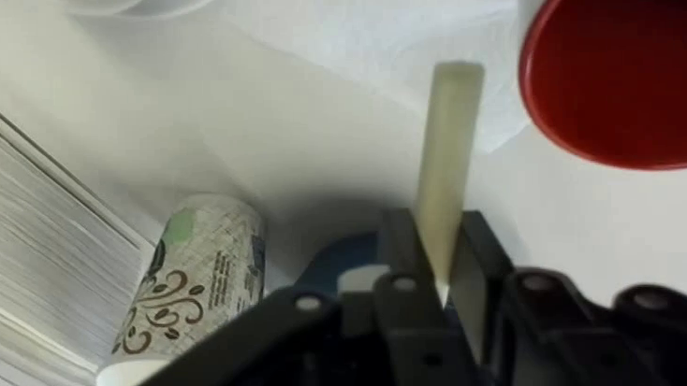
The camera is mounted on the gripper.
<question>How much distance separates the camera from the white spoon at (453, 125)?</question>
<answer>About 154 millimetres from the camera.</answer>
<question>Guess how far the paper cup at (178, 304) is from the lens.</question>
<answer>Roughly 353 millimetres.</answer>
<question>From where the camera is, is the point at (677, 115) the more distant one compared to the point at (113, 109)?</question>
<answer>nope</answer>
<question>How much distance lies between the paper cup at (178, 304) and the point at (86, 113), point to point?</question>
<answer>Estimated: 115 millimetres.</answer>
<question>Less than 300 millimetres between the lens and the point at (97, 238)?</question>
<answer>nope</answer>
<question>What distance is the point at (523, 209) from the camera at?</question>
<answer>Roughly 400 millimetres from the viewpoint.</answer>
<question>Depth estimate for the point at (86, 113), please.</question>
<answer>The depth is 365 millimetres.</answer>
